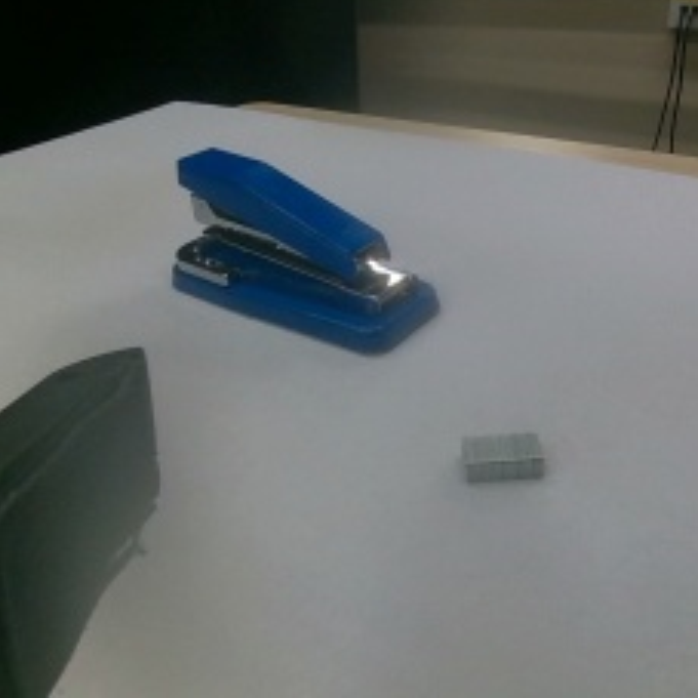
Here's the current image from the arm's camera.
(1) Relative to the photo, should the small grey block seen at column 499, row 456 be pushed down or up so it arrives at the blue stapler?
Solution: up
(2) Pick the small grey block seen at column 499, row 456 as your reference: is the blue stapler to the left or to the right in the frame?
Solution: left
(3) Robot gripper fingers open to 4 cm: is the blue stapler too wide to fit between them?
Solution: yep
